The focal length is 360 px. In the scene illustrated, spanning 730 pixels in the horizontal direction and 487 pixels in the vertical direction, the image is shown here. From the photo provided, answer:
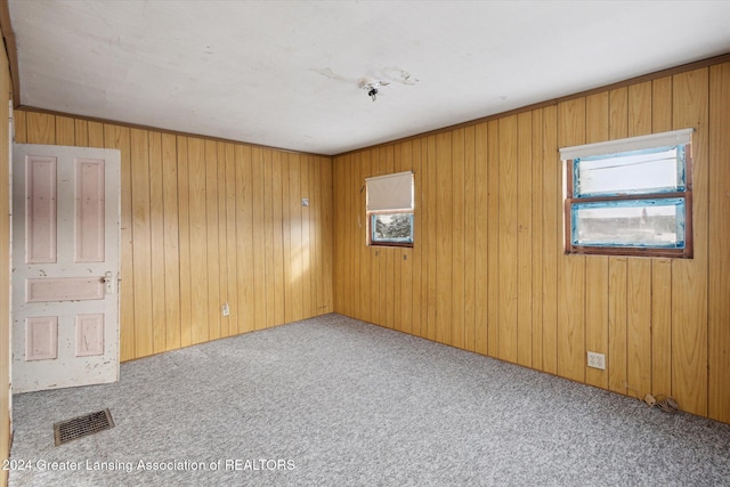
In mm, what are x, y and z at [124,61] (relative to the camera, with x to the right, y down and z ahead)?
(-1555, -1182, 2328)

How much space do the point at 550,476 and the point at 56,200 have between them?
161 inches

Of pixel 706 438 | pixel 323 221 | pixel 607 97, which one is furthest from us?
pixel 323 221

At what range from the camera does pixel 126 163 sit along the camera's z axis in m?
3.65

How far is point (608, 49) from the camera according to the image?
7.31ft

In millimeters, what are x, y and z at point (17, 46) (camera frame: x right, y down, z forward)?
(-2042, -1160, 2113)

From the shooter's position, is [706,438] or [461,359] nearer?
[706,438]

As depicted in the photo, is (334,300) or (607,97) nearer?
(607,97)

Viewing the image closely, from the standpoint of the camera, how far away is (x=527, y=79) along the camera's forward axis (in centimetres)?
268

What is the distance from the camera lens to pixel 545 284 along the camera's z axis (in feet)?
10.5

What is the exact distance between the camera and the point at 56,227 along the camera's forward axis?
301cm

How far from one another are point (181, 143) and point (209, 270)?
4.84 ft

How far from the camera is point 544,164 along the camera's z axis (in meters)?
3.17

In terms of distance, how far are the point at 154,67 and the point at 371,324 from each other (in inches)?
146

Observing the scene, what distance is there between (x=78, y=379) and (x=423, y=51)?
3740 millimetres

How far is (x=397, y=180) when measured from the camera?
14.7 ft

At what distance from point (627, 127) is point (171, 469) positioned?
379 centimetres

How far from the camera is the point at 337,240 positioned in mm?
5465

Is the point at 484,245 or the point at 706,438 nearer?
the point at 706,438

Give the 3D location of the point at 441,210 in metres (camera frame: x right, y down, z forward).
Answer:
(0.86, -0.37, 4.02)

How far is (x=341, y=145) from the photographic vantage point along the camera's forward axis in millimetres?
4770

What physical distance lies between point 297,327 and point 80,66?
137 inches

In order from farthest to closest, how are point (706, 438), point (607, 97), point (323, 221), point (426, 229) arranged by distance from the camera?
point (323, 221), point (426, 229), point (607, 97), point (706, 438)
